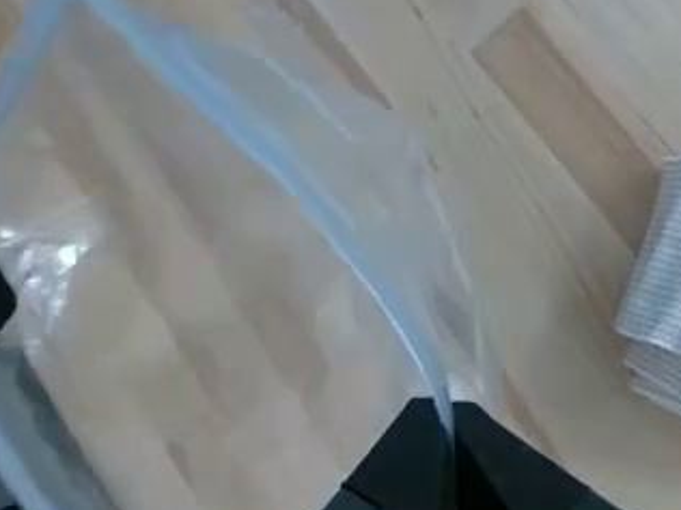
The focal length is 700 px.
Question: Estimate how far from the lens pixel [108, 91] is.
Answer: Roughly 42.1 centimeters from the viewpoint.

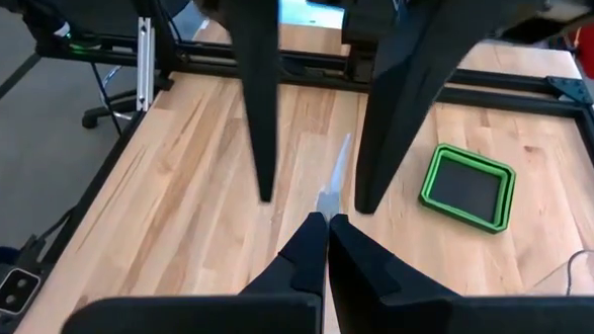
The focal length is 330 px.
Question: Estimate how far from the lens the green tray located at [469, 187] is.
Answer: Roughly 46.3 centimeters from the viewpoint.

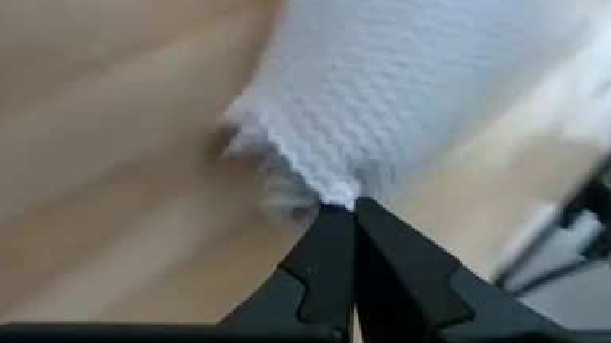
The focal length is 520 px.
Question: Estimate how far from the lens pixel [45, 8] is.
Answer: Roughly 9.7 centimeters from the viewpoint.

